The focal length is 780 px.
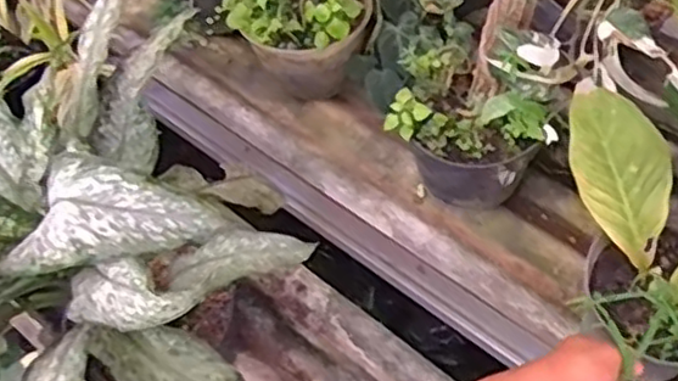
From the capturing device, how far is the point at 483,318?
1209 mm

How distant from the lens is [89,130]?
2.717ft

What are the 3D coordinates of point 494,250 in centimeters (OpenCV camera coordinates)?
(19.5, 7.3, 94.5)

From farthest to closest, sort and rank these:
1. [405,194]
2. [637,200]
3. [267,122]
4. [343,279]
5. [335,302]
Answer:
[343,279]
[335,302]
[267,122]
[405,194]
[637,200]

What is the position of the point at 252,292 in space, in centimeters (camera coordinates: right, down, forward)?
(-13.2, 16.2, 126.7)

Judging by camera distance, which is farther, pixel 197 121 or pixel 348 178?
pixel 197 121

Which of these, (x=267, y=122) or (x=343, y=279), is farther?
(x=343, y=279)

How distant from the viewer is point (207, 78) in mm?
1129

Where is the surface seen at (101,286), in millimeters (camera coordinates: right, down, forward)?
(-197, 80, 686)

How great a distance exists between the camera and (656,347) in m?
0.722

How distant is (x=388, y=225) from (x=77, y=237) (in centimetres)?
38.3

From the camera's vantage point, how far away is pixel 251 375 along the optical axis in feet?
3.759

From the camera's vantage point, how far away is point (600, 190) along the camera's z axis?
29.45 inches

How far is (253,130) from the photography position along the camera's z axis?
1.047 m

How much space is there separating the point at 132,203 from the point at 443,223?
399 millimetres

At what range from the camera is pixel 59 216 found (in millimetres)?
682

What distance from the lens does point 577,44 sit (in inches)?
32.50

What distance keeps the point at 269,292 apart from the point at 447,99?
1.684 ft

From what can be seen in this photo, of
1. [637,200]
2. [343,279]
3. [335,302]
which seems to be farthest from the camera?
[343,279]

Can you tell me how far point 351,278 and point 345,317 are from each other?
1.114ft

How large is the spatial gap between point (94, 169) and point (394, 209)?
0.368 meters

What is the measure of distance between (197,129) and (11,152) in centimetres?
84.4

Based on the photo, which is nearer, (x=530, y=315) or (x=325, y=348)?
(x=530, y=315)
